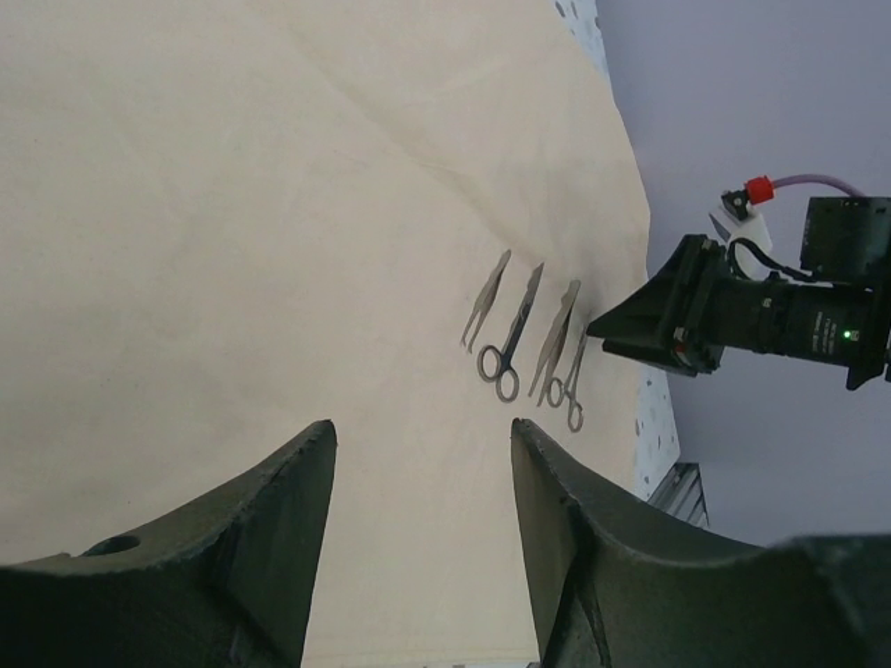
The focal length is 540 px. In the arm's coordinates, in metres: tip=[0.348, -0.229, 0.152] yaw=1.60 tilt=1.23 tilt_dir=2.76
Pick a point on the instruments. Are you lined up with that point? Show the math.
Instruments: pixel (515, 331)
Where the gripper would land, going straight down: (197, 436)
Gap right in the image ≈ 0.253 m
Gap up in the image ≈ 0.090 m
Image right, in the arm's axes = (cos(yaw), sin(yaw)) = (cos(1.60), sin(1.60)) = (-0.029, 1.000)
Image up, in the arm's axes = (-sin(yaw), cos(yaw)) = (-1.000, -0.029)
Move = gap right · image right + gap up · image up = 0.253 · (-0.029, 1.000) + 0.090 · (-1.000, -0.029) = (-0.097, 0.250) m
New position = tip + move = (0.348, -0.229) + (-0.097, 0.250) = (0.251, 0.021) m
Length of the move = √((-0.097)² + 0.250²) = 0.268 m
Lined up (within 0.02 m)? 0.268 ≥ 0.02, so no
